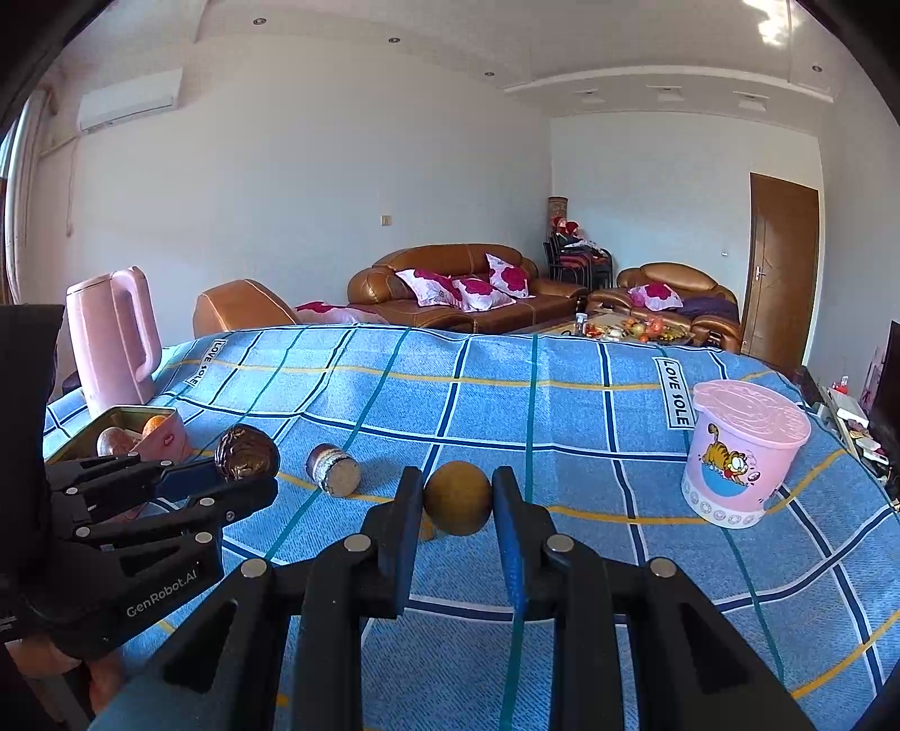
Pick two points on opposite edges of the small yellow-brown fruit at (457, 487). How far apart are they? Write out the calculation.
True size ≈ 2.6 cm
Edges: (457, 461), (457, 535)
Size in the image = 535 − 461 = 74 px
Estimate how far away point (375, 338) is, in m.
0.408
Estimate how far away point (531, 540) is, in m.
0.080
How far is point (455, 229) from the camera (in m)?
3.067
